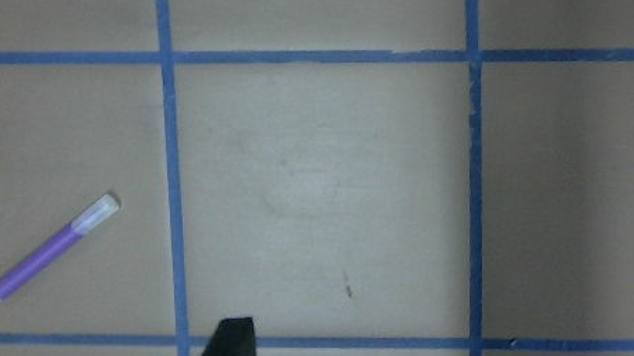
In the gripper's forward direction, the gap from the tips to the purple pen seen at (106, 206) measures 35 cm.
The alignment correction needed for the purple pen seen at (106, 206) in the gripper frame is 25 cm left and 7 cm down.
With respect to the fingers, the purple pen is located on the left.
